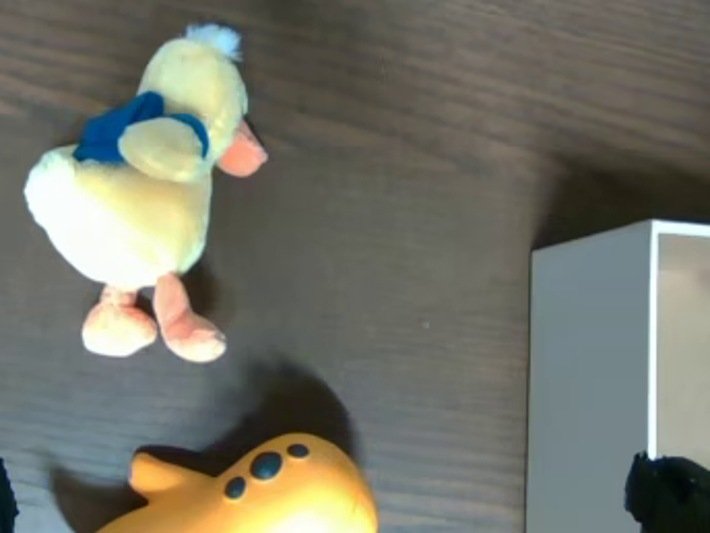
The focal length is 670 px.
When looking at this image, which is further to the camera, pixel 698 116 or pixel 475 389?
pixel 698 116

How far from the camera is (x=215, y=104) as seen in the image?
0.928ft

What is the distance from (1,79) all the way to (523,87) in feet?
0.90

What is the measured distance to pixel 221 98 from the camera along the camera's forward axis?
0.934 ft

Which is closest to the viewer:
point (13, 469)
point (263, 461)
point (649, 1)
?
point (263, 461)

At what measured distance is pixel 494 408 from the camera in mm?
353

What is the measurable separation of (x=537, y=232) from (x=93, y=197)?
230 mm

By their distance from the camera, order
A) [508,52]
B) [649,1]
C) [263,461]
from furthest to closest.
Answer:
[649,1] > [508,52] > [263,461]

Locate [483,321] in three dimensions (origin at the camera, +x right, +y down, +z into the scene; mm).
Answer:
(67, 29, 357)

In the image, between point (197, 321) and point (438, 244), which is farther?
point (438, 244)

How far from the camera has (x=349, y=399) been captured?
33.6cm

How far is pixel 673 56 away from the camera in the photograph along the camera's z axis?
1.317 feet

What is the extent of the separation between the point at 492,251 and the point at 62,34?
24.6 cm

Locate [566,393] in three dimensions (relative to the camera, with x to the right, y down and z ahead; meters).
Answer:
(0.099, 0.060, 0.321)

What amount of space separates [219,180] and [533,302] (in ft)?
0.57

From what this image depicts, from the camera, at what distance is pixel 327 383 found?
0.34 meters

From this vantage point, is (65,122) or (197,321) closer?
(197,321)

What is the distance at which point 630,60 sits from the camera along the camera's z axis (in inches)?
15.53

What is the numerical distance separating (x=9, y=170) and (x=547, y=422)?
28.9 cm

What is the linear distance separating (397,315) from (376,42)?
0.15 metres

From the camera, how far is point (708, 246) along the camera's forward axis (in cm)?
29.9

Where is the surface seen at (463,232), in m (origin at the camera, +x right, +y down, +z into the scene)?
(0.057, -0.018, 0.360)

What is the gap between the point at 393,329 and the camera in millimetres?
345
